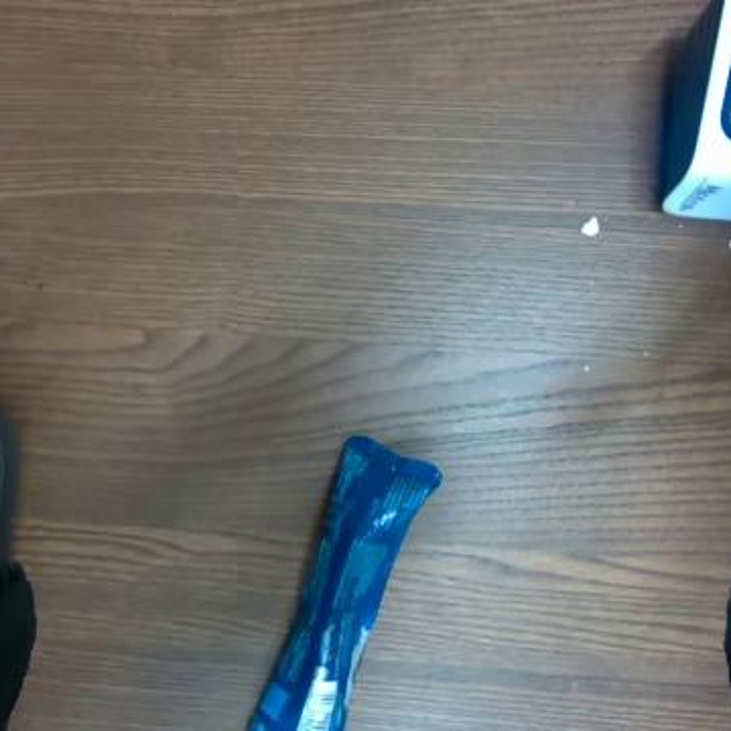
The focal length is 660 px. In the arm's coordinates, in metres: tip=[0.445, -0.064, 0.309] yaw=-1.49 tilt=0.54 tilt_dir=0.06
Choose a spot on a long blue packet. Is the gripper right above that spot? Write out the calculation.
Long blue packet: at (388, 484)
Spot straight below the gripper: (361, 470)
Offset right in the picture: about 0.015 m
Offset up in the picture: about -0.008 m
Picture right, in the arm's axes = (cos(yaw), sin(yaw)) = (cos(-1.49), sin(-1.49)) = (0.081, -0.997)
Picture up, in the arm's axes = (-sin(yaw), cos(yaw)) = (0.997, 0.081)
Move = offset right * picture right + offset up * picture up = 0.015 * (0.081, -0.997) + (-0.008) * (0.997, 0.081) = (-0.007, -0.016) m
New position = tip + move = (0.445, -0.064) + (-0.007, -0.016) = (0.438, -0.080) m
Length of the move = sqrt((-0.007)^2 + (-0.016)^2) = 0.017 m
Lined up (within 0.02 m)? 0.017 < 0.02, so yes
